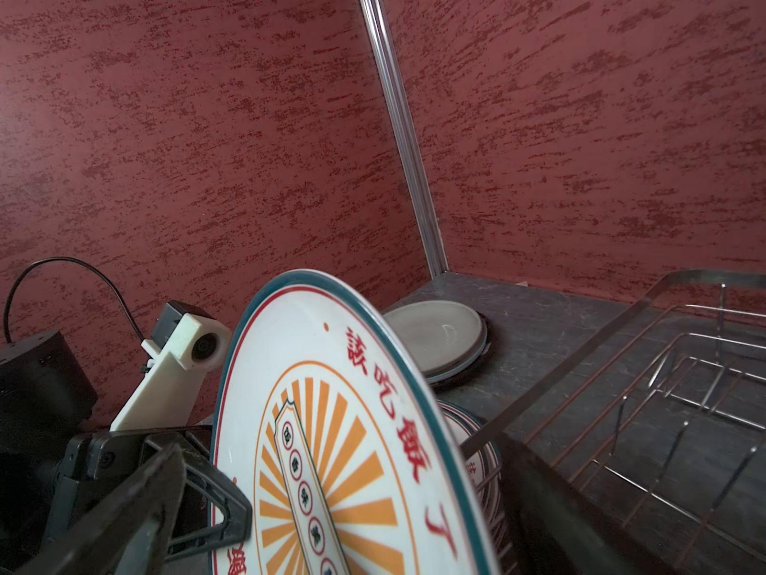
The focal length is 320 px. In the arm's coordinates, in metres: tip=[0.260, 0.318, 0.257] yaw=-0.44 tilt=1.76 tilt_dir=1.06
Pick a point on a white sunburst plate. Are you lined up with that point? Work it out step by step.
White sunburst plate: at (334, 446)
Where the gripper would land if lowered vertically: (356, 518)
Gap right in the picture ≈ -0.003 m
Gap up in the picture ≈ 0.020 m
Picture right, in the arm's axes = (cos(yaw), sin(yaw)) = (cos(-0.44), sin(-0.44)) = (0.905, -0.426)
Picture up, in the arm's axes = (-sin(yaw), cos(yaw)) = (0.426, 0.905)
Move = gap right × picture right + gap up × picture up = -0.003 × (0.905, -0.426) + 0.020 × (0.426, 0.905) = (0.006, 0.019) m
Target = tip + move = (0.260, 0.318) + (0.006, 0.019) = (0.266, 0.337) m
Length of the move = √(0.006² + 0.019²) = 0.01992 m
Lined up (within 0.02 m)? 0.01992 < 0.02, so yes
